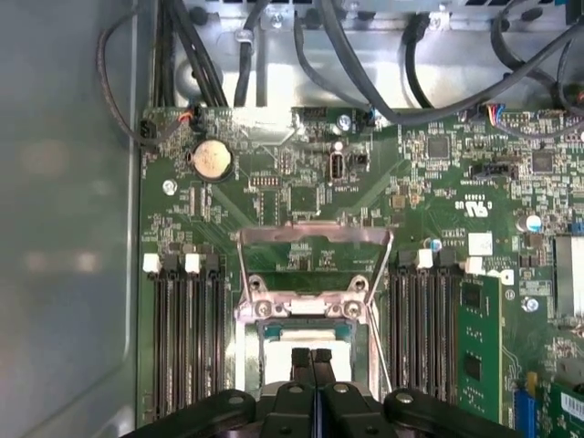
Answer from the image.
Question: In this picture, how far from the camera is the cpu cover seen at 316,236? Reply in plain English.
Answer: It's 7.6 in away.

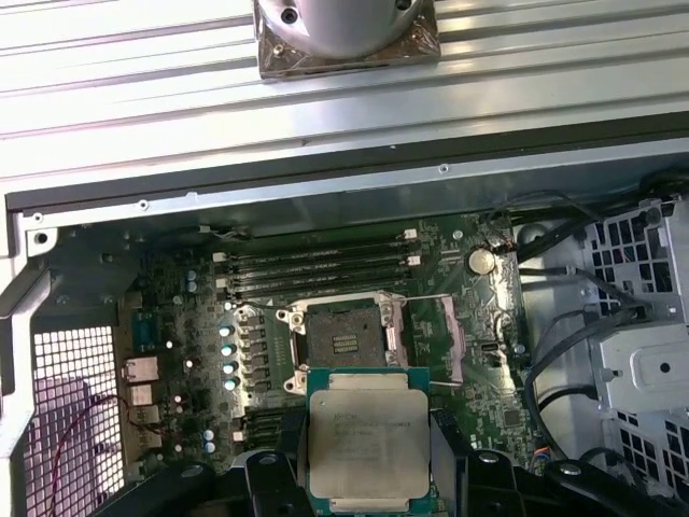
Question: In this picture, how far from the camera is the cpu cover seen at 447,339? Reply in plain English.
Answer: It's 13.1 in away.

